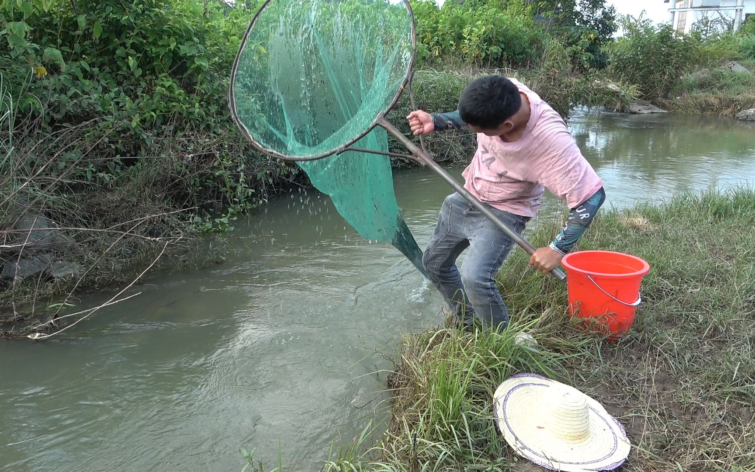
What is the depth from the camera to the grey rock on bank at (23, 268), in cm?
332.0
